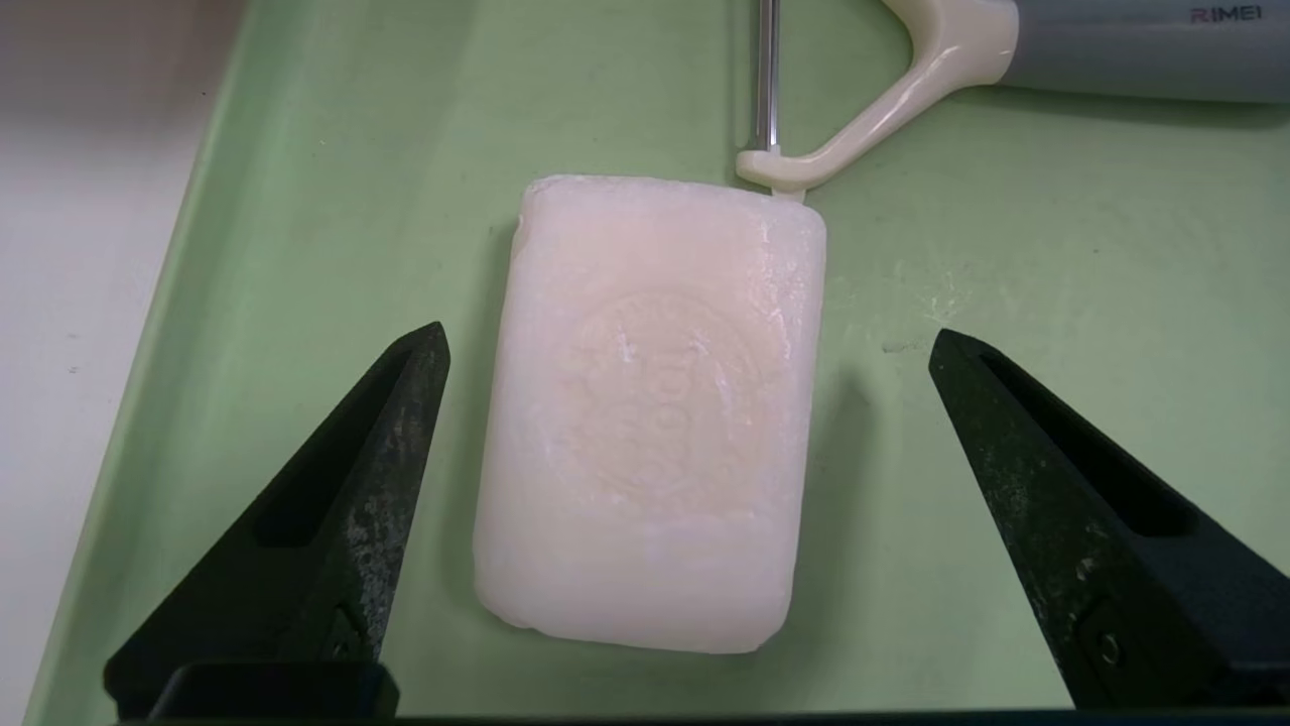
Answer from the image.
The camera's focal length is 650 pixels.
the white soap bar seen at (651, 414) real width - 59 mm
the white soap bar seen at (651, 414) longest dimension - 85 mm
